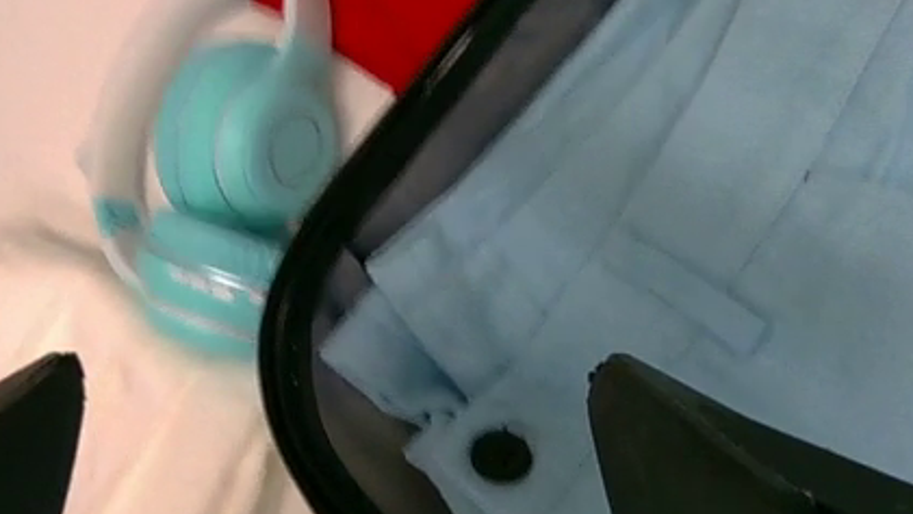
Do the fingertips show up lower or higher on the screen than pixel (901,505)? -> In the 2D image, the fingertips appear higher than pixel (901,505).
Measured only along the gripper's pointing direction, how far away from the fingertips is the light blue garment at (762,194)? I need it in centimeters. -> To be level with the light blue garment at (762,194), the gripper must still advance 8.7cm.
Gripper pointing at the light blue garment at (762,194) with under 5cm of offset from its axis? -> No.
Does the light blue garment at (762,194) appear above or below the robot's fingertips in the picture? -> In the picture, the light blue garment at (762,194) is above the robot's fingertips.
